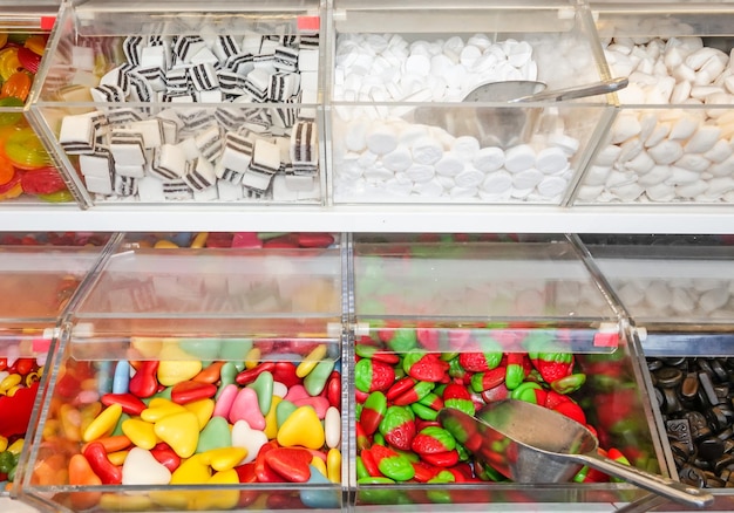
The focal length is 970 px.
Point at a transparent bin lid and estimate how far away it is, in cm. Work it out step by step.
Location: (210, 303)
Edge pixels: (74, 313), (339, 294)
Apparent size = sqrt((339 - 74)^2 + (313 - 294)^2) = 266 px
True size: about 20.6 cm
Depth = focal length * true size / apparent size = 970 * 20.6 / 266 = 75.1 cm
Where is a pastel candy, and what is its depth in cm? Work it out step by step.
Location: (143, 469)
Edge pixels: (123, 463), (170, 478)
Apparent size = sqrt((170 - 123)^2 + (478 - 463)^2) = 49 px
True size: about 3.7 cm
Depth = focal length * true size / apparent size = 970 * 3.7 / 49 = 73.2 cm
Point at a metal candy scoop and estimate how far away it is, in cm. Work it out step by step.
Location: (549, 449)
Edge pixels: (439, 414), (713, 498)
Apparent size = sqrt((713 - 439)^2 + (498 - 414)^2) = 287 px
True size: about 21.3 cm
Depth = focal length * true size / apparent size = 970 * 21.3 / 287 = 72.0 cm
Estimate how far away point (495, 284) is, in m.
0.78
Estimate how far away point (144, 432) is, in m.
0.74
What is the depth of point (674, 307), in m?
0.76
